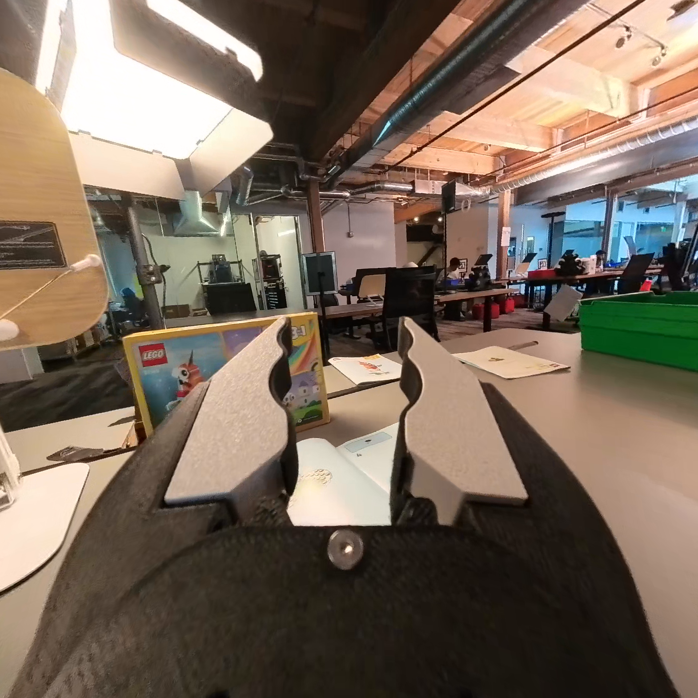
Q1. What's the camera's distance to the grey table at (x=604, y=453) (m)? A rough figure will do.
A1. 0.28

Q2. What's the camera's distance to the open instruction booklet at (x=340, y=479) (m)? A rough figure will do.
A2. 0.23

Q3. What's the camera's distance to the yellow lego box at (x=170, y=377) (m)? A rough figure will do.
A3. 0.29

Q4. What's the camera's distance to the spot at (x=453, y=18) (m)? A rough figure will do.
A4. 2.89

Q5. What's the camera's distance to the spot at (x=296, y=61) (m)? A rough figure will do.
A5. 3.02

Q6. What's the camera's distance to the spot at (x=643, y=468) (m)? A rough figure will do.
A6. 0.25

